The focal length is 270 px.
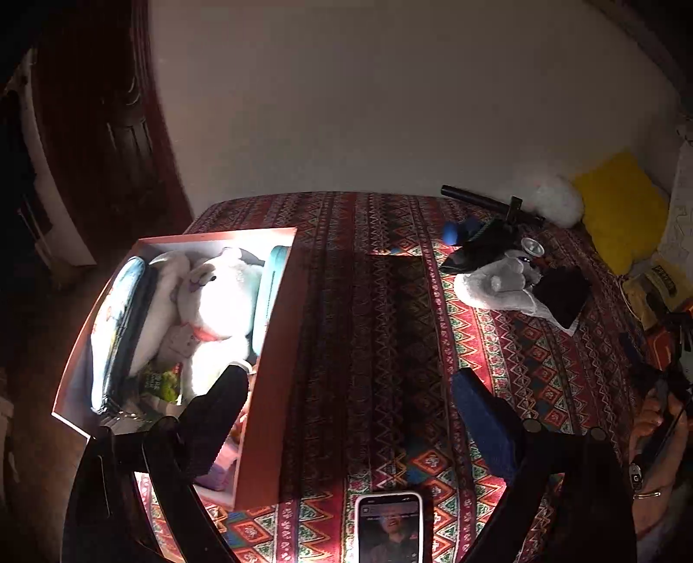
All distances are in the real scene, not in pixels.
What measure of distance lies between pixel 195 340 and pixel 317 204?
0.474 meters

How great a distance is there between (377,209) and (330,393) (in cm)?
46.5

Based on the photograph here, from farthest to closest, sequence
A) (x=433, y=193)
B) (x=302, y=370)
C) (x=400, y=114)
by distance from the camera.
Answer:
(x=433, y=193) > (x=400, y=114) > (x=302, y=370)

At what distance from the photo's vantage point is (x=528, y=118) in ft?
1.627

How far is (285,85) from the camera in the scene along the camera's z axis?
20.55 inches

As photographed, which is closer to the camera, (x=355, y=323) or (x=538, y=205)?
(x=355, y=323)

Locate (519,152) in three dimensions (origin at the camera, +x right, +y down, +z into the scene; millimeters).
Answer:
(504, -407, 583)

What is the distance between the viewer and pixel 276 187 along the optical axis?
763mm

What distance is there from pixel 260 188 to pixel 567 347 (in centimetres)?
90.7

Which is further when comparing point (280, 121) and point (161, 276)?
point (280, 121)

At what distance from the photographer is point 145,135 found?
1.169 metres

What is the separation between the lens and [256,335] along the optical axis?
324 mm

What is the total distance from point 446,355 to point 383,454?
0.583 ft

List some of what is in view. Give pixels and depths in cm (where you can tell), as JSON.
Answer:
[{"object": "phone", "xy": [388, 528]}, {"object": "red box", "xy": [268, 381], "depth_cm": 26.6}, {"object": "white plush", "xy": [215, 303], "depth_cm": 31.9}, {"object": "patterned cloth", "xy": [380, 347], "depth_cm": 40.0}]

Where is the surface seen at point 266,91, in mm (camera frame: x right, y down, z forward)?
(-210, -522, 531)

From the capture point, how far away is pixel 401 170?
0.696 meters

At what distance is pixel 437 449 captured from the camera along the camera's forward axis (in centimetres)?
29.4

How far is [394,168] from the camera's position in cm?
69.3
